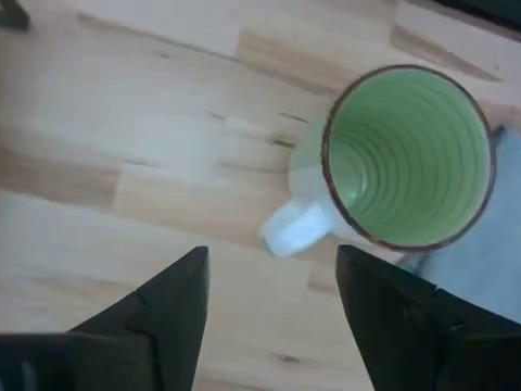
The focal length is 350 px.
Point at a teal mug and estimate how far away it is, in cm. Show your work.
Position in the image: (392, 167)
Endpoints: (290, 162), (492, 155)
Span in pixels = sqrt((492 - 290)^2 + (162 - 155)^2) = 202 px
Physical span ≈ 12.5 cm
Distance from the camera = focal length * physical span / span in pixels = 350 * 12.5 / 202 = 21.7 cm
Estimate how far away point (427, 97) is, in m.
0.17
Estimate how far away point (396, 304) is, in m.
0.07
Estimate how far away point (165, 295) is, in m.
0.07
